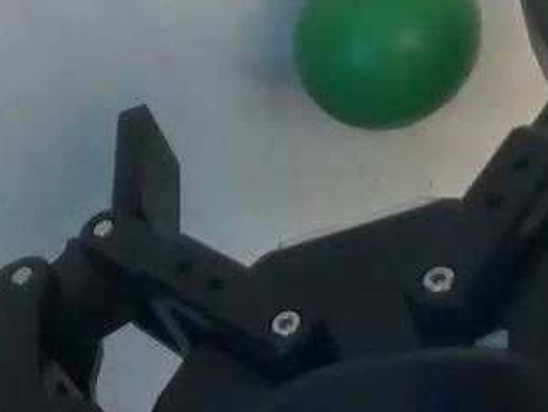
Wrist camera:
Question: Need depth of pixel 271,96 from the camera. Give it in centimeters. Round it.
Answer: 30 cm

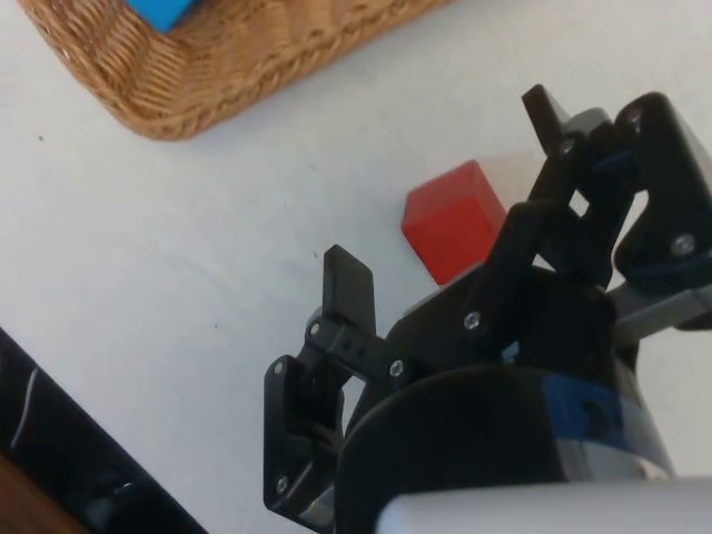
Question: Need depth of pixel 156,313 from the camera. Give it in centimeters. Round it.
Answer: 54 cm

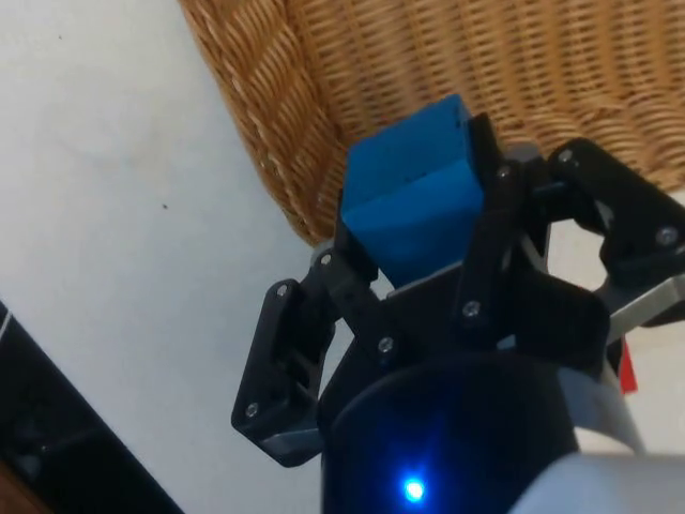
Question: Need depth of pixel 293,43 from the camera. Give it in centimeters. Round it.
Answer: 34 cm

